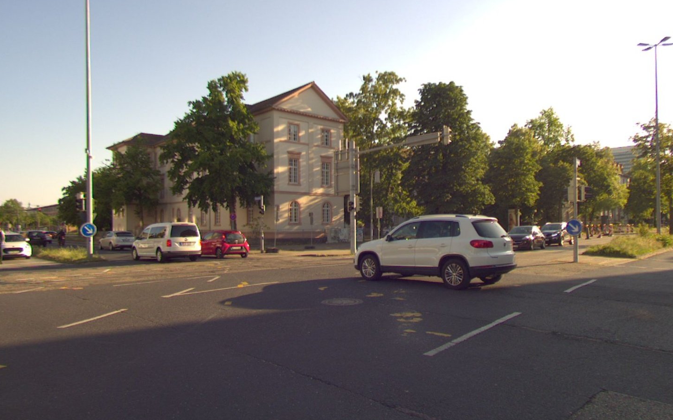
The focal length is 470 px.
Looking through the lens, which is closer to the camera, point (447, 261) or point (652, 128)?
point (447, 261)

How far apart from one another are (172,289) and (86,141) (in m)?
15.2

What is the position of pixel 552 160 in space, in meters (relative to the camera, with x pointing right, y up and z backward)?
(35.86, 8.04, -75.25)

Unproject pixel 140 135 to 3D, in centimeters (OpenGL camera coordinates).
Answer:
(-2758, 1022, -6755)

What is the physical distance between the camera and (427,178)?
158 ft

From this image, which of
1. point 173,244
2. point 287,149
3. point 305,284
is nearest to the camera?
point 305,284

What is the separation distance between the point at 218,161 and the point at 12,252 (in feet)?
51.3

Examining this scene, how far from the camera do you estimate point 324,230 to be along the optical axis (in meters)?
44.5

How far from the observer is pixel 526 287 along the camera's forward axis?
406 inches

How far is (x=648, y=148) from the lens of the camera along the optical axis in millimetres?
36182

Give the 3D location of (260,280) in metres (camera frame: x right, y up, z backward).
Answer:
(-2.03, -1.84, -12.58)

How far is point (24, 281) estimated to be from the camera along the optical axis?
1436 centimetres

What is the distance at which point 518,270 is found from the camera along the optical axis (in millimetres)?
9274

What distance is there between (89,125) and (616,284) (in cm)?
2298

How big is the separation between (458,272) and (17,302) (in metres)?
8.97

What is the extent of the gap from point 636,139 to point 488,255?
118ft

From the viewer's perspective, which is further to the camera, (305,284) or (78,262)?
(78,262)

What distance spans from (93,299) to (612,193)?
78179 millimetres

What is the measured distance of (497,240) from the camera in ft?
31.4

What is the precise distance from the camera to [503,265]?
9.38 meters

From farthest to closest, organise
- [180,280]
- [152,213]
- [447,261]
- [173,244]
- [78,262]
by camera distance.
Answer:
[152,213] → [78,262] → [173,244] → [180,280] → [447,261]

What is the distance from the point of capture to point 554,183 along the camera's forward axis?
6692 cm

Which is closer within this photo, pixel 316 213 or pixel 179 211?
pixel 316 213
